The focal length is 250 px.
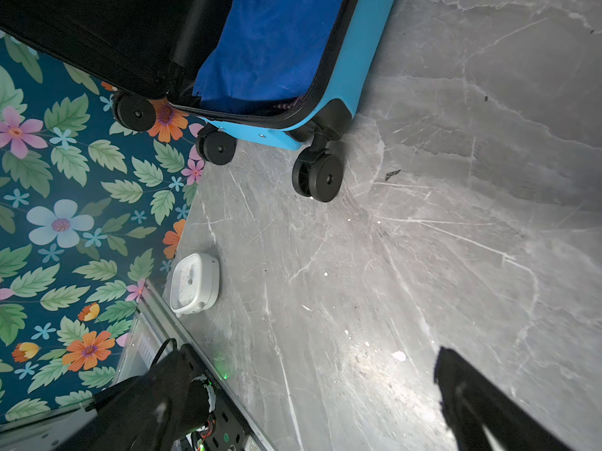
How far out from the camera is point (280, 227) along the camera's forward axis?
396mm

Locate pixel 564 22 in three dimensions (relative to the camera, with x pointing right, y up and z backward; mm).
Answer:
(245, 178, -221)

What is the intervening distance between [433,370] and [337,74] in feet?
0.967

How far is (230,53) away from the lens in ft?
1.358

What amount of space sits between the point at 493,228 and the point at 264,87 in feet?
1.019

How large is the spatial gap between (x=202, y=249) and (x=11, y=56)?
38.1 centimetres

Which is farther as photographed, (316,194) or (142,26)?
(142,26)

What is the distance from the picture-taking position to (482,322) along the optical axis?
0.758ft

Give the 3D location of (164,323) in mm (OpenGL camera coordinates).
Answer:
(-287, -192, -553)

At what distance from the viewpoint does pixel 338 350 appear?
312mm

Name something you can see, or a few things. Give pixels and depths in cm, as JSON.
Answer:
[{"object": "folded blue cloth", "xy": [268, 42], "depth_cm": 38.2}, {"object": "white clock", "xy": [193, 283], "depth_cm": 43.6}]

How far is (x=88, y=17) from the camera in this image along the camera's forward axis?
35.1cm

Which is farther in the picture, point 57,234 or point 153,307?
point 153,307

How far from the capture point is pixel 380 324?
286 millimetres

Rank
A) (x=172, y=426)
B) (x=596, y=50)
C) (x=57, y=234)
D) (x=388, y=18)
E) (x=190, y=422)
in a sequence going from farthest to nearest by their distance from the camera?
1. (x=57, y=234)
2. (x=190, y=422)
3. (x=388, y=18)
4. (x=596, y=50)
5. (x=172, y=426)

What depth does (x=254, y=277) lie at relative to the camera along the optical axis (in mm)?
415

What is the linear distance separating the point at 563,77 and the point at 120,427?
363 millimetres

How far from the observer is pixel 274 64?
35.1 cm
